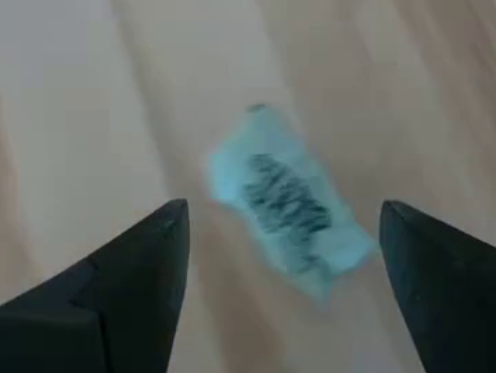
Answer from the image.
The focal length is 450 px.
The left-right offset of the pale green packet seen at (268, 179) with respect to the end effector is 0.4cm to the left.
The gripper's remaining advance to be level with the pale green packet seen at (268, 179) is 2.3cm.
